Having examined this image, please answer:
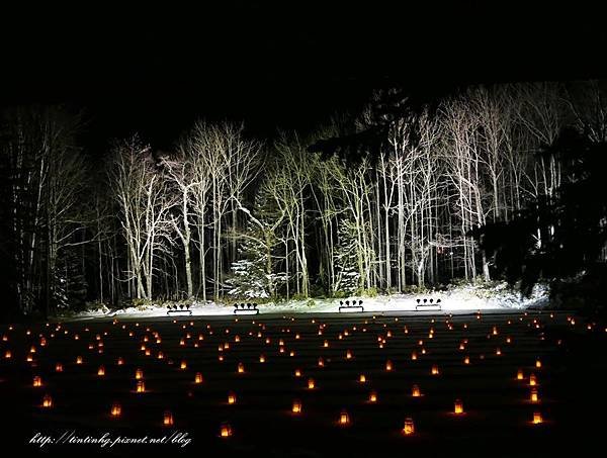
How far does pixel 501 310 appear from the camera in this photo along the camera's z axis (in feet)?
102

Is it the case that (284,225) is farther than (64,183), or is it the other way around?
(284,225)

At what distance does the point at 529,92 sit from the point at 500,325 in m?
20.9

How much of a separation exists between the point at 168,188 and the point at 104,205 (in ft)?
23.8

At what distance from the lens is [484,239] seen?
11.8 feet

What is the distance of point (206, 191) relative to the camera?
4816 cm

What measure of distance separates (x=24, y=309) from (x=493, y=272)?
121 feet

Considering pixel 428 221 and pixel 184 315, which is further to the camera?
pixel 428 221

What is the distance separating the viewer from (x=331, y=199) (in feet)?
151

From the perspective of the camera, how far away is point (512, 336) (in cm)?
1927

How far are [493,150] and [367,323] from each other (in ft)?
65.5

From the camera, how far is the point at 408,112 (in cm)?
393

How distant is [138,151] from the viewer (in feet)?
147

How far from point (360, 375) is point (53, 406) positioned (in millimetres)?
5622

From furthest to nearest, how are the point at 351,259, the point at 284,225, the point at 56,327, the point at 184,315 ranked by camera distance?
1. the point at 284,225
2. the point at 351,259
3. the point at 184,315
4. the point at 56,327

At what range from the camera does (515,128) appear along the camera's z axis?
42094 mm

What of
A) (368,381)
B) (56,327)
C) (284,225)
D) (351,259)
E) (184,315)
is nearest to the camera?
(368,381)

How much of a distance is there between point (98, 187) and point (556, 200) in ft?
161

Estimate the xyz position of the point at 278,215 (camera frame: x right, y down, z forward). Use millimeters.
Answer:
(-1821, -966, 45344)

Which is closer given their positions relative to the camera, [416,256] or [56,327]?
[56,327]

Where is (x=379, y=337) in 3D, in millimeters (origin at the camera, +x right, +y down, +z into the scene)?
(2445, 3465, 19750)

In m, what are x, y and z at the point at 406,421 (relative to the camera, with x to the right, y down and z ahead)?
(1.31, 2.46, 7.89)

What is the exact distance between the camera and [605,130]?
5430 mm
